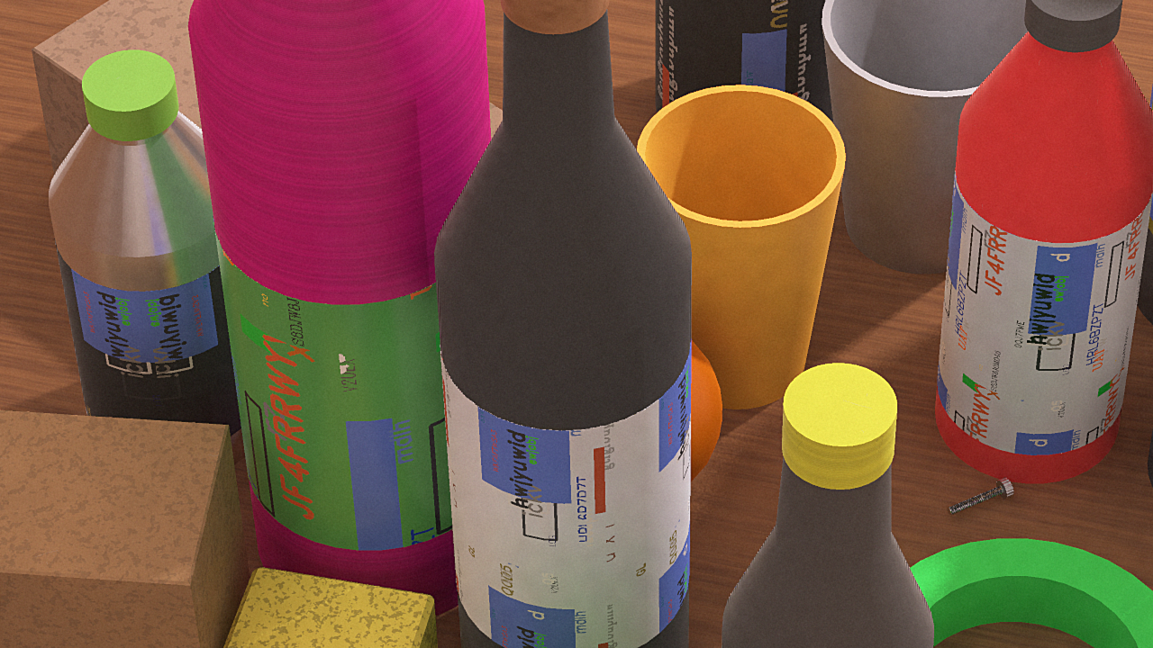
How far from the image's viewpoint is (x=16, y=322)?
123.5cm

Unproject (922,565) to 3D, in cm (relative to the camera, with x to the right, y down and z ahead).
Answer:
(11.5, 8.0, 111.4)

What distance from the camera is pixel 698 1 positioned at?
48.31 inches

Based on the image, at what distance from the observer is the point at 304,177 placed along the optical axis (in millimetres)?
983

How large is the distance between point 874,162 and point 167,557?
1.026 ft

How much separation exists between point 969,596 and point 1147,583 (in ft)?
0.222

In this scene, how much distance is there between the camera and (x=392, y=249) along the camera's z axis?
1.007 meters

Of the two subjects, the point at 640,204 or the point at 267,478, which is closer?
the point at 640,204

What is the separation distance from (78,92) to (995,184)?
0.354 meters

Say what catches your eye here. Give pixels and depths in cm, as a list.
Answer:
- cup (905, 121): 117.7 cm

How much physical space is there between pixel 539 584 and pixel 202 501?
0.363 feet

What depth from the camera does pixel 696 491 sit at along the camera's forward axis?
1.170m

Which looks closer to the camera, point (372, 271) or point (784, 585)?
point (784, 585)

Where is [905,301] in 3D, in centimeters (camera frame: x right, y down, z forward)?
(12.1, -0.8, 123.3)

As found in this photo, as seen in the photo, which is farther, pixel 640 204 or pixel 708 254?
pixel 708 254

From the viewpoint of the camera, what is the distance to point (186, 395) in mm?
1148

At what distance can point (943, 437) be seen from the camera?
1185mm

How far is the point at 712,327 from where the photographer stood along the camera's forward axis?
3.814ft
